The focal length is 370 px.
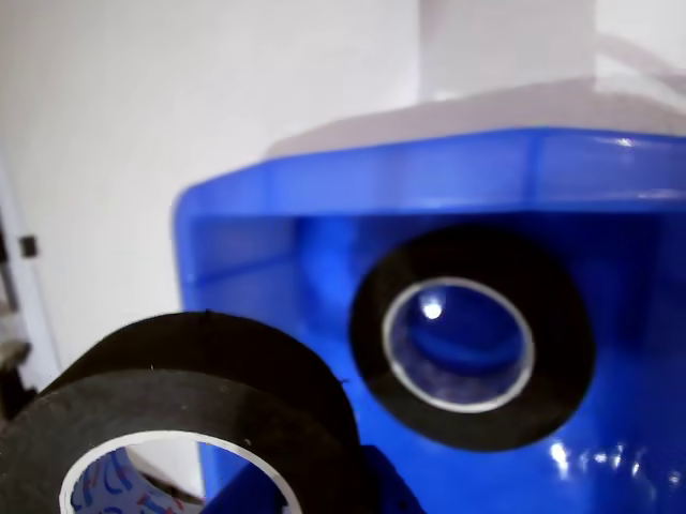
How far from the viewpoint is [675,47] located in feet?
0.302
